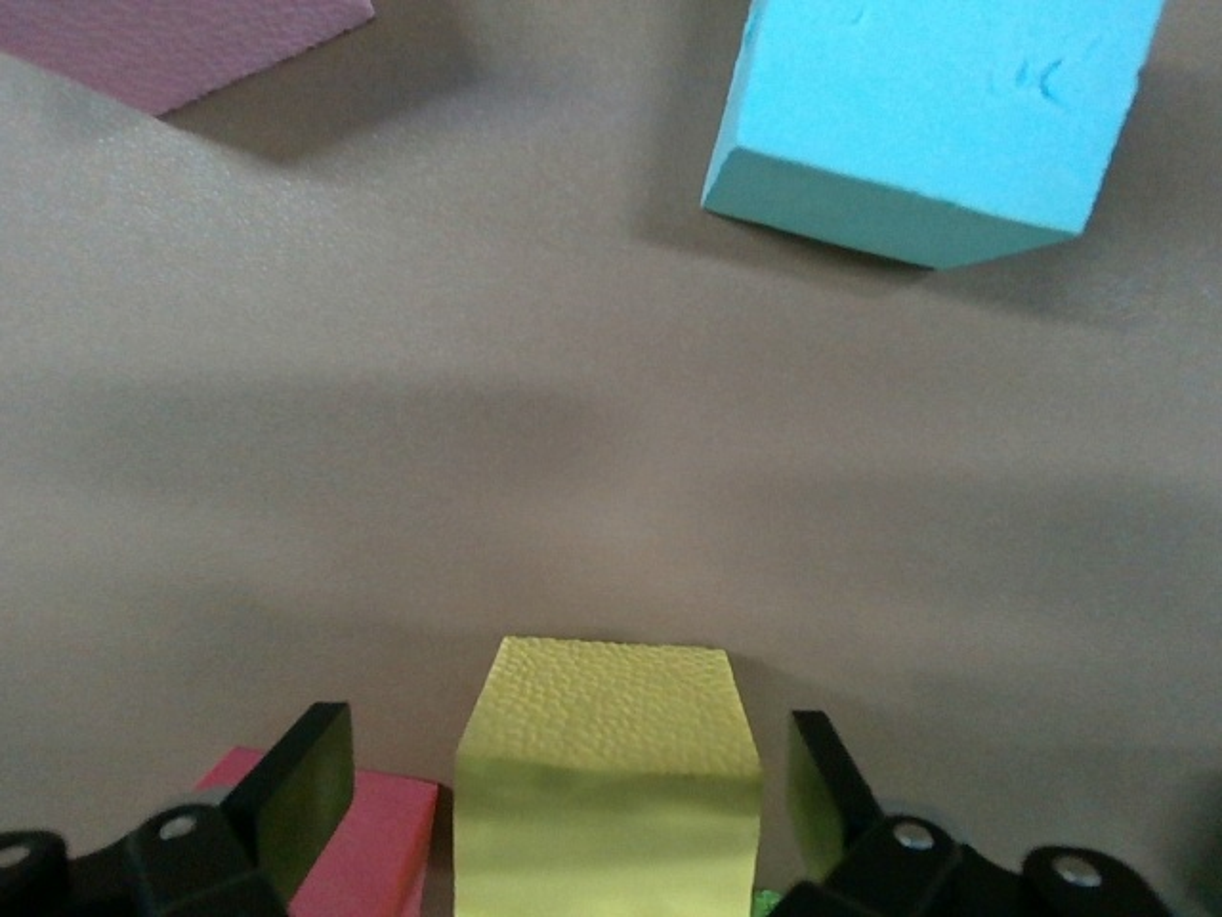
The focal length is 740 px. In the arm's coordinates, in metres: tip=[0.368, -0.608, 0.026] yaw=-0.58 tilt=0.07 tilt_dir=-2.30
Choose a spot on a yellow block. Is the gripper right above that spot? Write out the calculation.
Yellow block: pixel (606, 778)
Where the gripper would land: (570, 746)
Error right in the image ≈ 0.008 m
Error up in the image ≈ 0.009 m, after correcting for the viewing angle (in raw pixels, the point is below the landing spot)
Image right, in the arm's axes = (cos(yaw), sin(yaw)) = (cos(-0.58), sin(-0.58)) = (0.836, -0.548)
Image up, in the arm's axes = (-sin(yaw), cos(yaw)) = (0.548, 0.836)
Move = error right × image right + error up × image up = 0.008 × (0.836, -0.548) + 0.009 × (0.548, 0.836) = (0.012, 0.003) m
Target = tip + move = (0.368, -0.608) + (0.012, 0.003) = (0.380, -0.605) m
Distance to move = √(0.012² + 0.003²) = 0.012 m
Lined up (within 0.02 m)? 0.012 < 0.02, so yes
